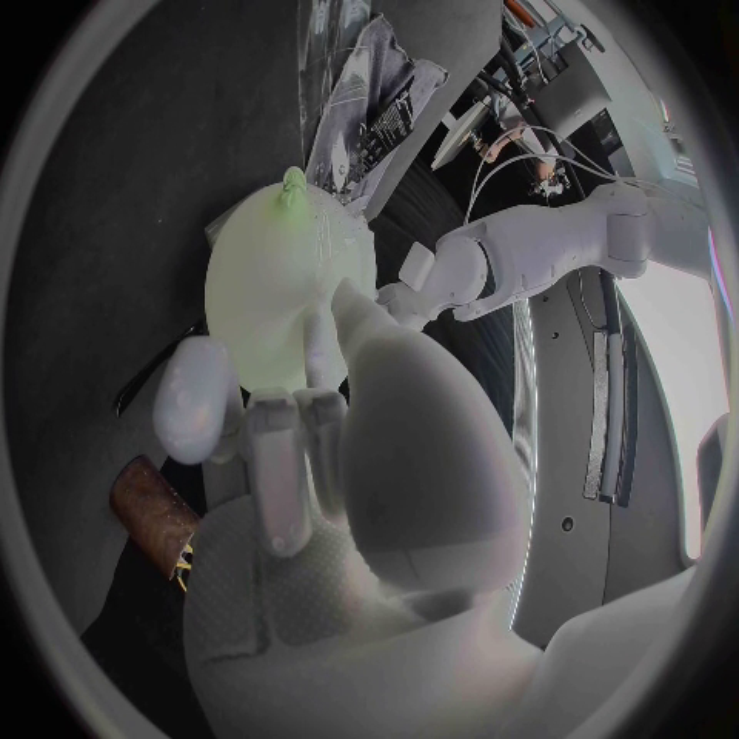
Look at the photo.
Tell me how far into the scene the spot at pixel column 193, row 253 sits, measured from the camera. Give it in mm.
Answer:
127 millimeters
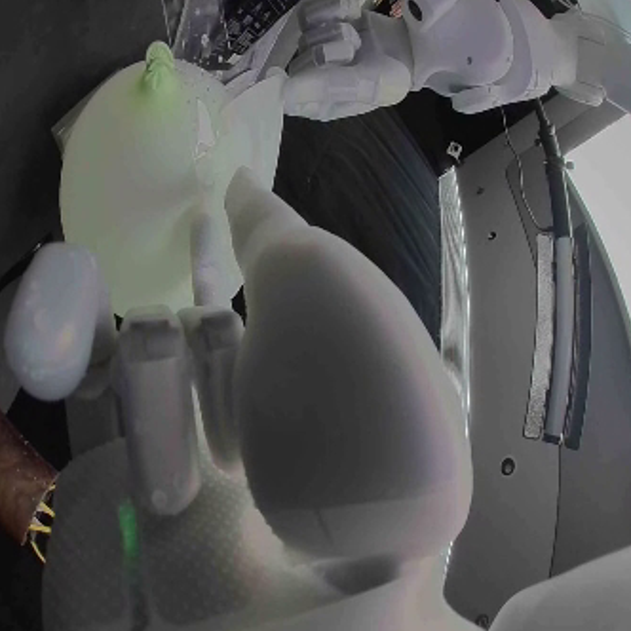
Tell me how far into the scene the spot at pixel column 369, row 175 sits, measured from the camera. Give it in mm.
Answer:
1341 millimeters
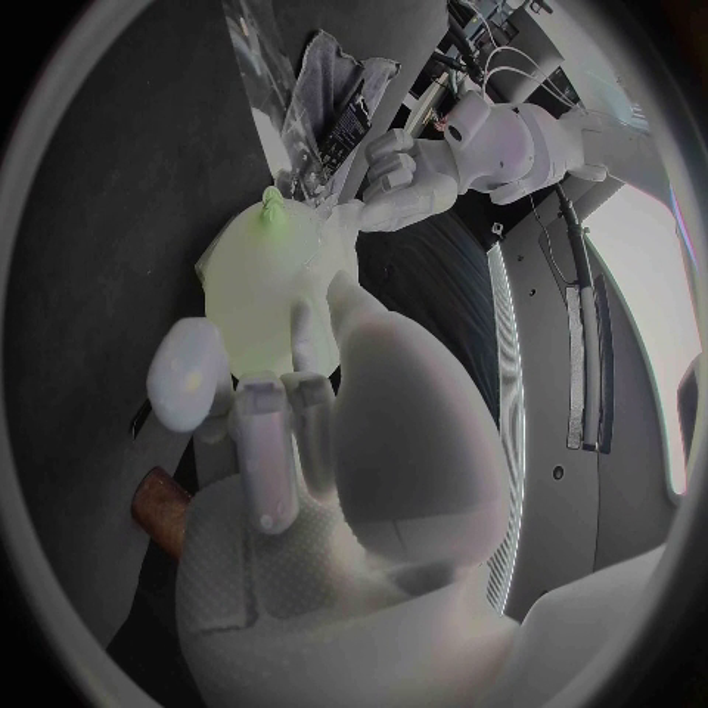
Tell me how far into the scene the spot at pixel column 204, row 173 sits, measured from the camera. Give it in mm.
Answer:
102 millimeters
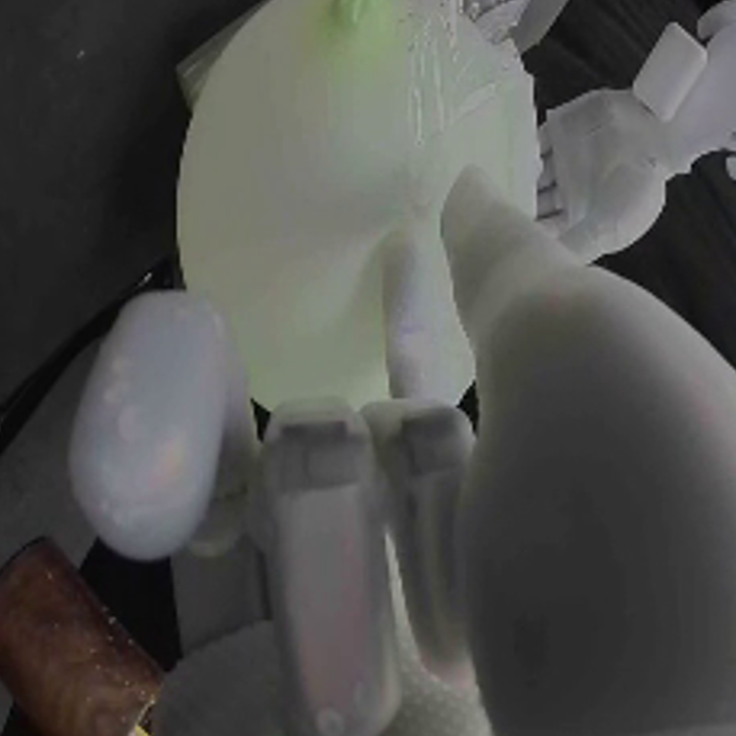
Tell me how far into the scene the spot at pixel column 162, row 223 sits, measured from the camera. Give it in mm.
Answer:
206 millimeters
